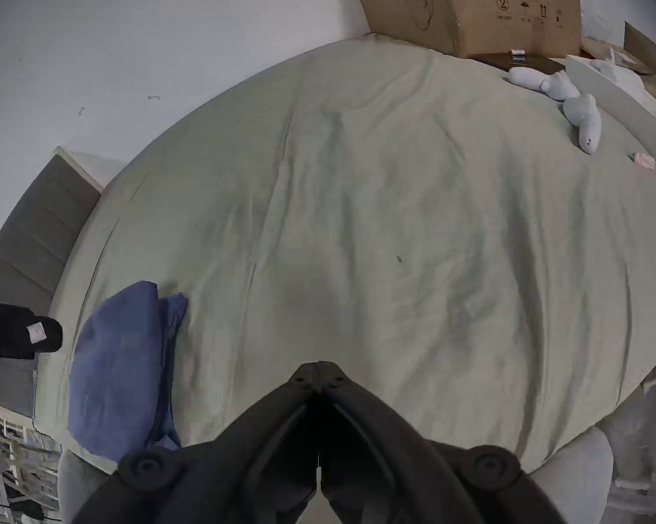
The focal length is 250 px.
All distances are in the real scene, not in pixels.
Based on this photo, what's the distance between the spot at pixel (415, 328) and the spot at pixel (442, 331)? Round it.

Around 2 centimeters.

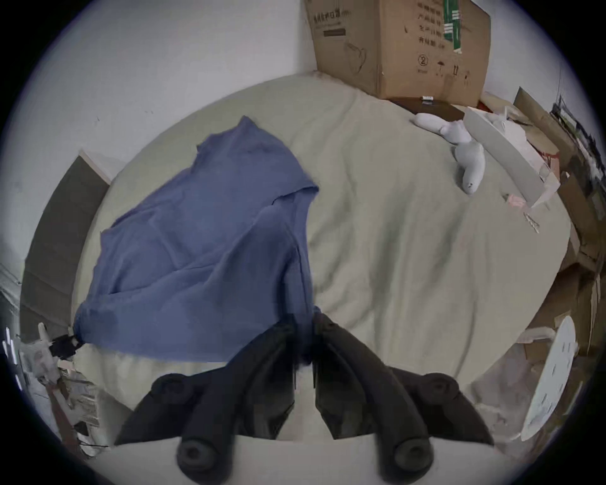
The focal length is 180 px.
Based on this photo, what's the distance between the spot at pixel (306, 242) and the spot at pixel (419, 257)? Round it.

Around 13 centimeters.

